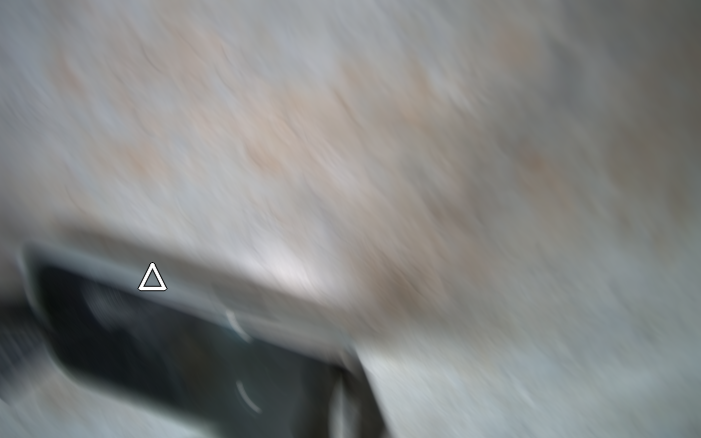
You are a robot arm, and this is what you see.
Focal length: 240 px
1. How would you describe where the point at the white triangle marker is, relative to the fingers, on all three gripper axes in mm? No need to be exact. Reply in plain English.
Estimate: 77mm to the left, 27mm up and 25mm forward.
